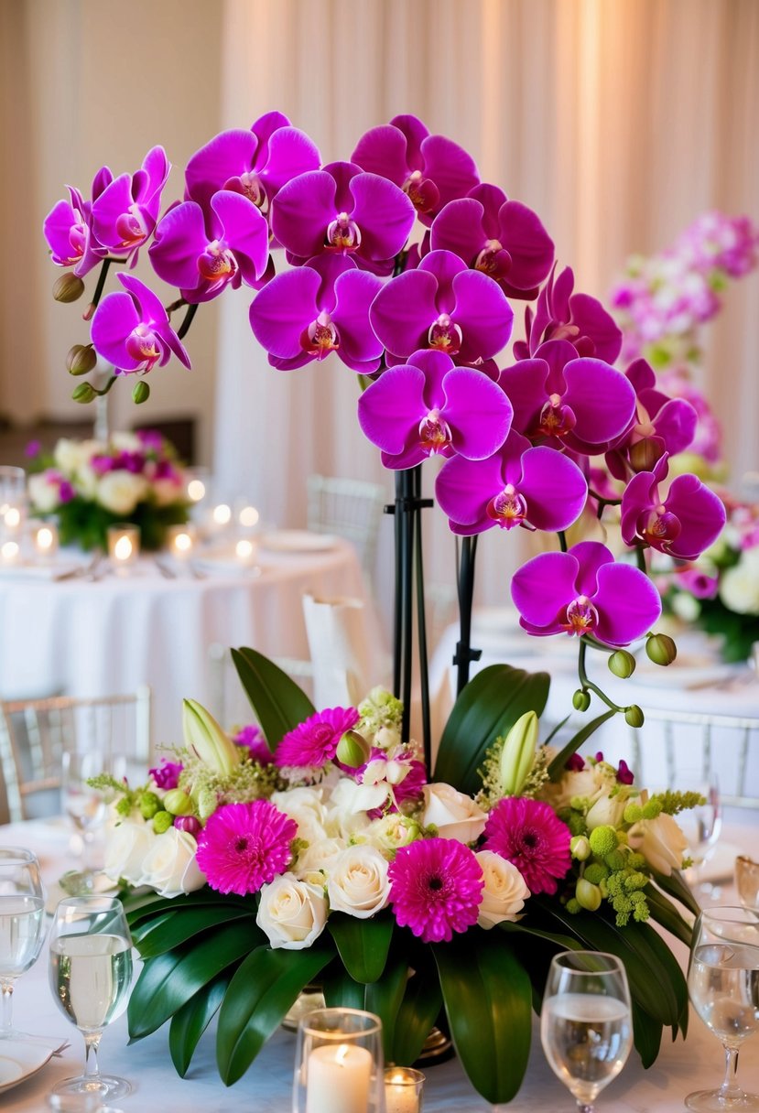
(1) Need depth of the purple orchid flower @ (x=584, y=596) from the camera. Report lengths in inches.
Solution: approx. 66.3 inches
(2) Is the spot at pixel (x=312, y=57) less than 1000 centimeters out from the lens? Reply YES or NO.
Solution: YES
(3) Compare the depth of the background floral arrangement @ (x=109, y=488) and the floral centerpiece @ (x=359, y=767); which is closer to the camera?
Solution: the floral centerpiece
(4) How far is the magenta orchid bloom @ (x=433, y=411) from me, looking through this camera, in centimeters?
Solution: approx. 165.5 centimeters
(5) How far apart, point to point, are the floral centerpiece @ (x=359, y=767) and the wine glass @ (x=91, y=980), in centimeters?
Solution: approx. 28.9 centimeters
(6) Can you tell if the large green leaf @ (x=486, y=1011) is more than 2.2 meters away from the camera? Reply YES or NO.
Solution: NO
